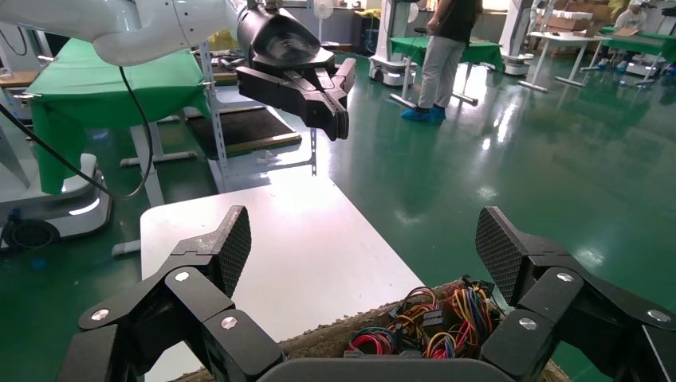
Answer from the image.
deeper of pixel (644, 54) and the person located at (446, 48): pixel (644, 54)
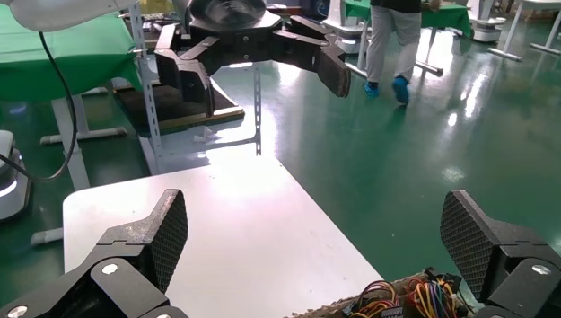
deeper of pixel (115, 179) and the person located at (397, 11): the person located at (397, 11)
